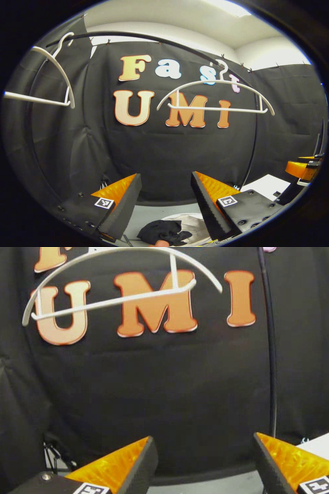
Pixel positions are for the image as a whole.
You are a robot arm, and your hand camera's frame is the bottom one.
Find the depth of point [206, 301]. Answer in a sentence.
Point [206, 301] sits about 37 in away.
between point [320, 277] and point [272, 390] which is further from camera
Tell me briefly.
Farther: point [320, 277]
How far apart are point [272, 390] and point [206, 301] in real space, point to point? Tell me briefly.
About 24 in, straight-line.
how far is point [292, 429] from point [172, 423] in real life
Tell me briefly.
About 32 in.
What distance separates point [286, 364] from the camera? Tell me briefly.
41 in from the camera.
